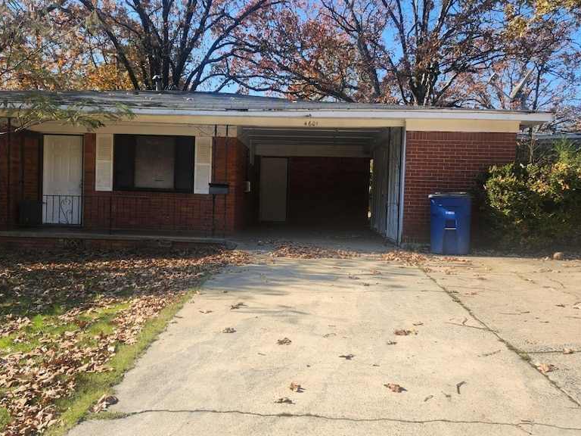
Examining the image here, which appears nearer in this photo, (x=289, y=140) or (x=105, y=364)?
(x=105, y=364)

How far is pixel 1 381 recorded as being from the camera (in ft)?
12.3

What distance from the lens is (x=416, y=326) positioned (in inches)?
197

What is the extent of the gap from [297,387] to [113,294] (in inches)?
155

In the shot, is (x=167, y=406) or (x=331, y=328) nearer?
(x=167, y=406)

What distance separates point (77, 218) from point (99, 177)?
1.21 metres

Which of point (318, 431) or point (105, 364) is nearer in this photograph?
point (318, 431)

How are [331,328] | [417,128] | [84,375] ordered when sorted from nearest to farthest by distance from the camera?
[84,375]
[331,328]
[417,128]

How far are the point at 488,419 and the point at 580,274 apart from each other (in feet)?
17.6

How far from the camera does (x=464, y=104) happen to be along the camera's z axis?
26246 mm

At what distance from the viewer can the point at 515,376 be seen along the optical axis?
381 centimetres

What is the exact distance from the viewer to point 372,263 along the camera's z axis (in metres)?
8.41

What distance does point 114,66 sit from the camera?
2329 cm

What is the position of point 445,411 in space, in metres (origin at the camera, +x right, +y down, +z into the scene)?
(1.00, 1.26, 3.26)

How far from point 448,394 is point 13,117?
366 inches

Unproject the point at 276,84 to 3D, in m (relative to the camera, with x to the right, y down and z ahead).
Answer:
(-0.66, -6.22, 23.08)

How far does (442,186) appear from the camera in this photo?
32.7ft

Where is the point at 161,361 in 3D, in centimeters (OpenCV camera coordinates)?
(-108, 120, 411)

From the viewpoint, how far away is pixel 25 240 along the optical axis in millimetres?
10161

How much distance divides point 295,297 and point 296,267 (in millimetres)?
1798

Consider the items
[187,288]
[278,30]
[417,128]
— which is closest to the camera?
[187,288]

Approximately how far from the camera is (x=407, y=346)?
447 centimetres

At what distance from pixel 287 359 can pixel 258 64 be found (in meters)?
20.2
